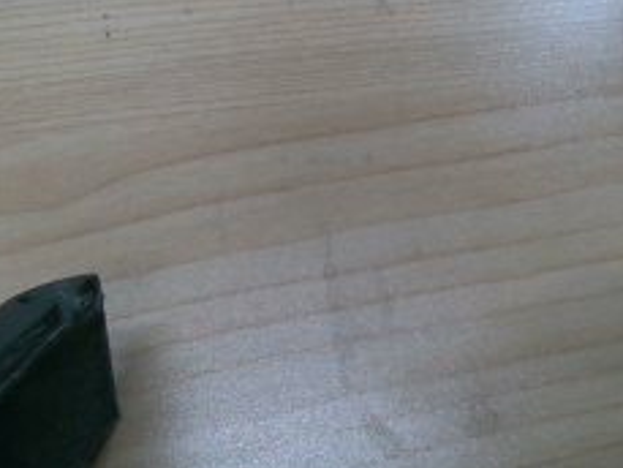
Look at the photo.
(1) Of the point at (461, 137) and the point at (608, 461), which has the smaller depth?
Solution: Looks like the point at (608, 461).
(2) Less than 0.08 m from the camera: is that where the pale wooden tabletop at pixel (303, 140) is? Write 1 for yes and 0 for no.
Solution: 0
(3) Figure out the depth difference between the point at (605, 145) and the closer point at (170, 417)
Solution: I'd say 0.02 m.
